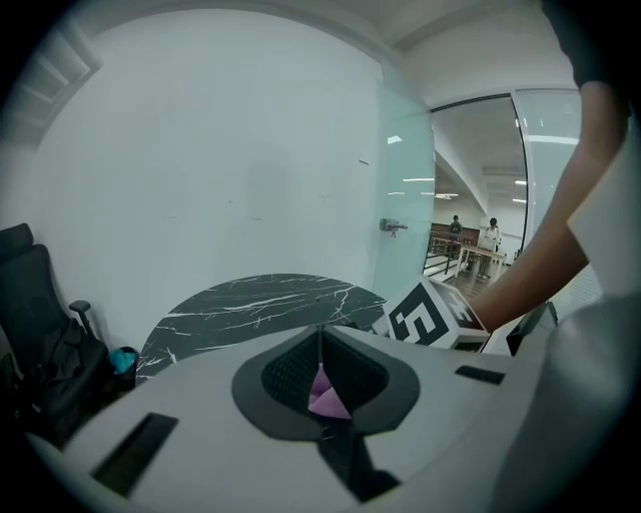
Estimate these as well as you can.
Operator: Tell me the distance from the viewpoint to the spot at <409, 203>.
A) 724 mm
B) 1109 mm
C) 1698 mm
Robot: B
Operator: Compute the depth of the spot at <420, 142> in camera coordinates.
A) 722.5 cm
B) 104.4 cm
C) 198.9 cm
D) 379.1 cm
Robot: B
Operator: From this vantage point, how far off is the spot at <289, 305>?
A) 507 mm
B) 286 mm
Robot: A
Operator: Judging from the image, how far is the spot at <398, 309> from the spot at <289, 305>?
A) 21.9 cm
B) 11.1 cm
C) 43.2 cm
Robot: C
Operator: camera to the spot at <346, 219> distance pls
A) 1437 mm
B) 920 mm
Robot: B
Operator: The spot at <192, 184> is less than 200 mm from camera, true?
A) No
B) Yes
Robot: A
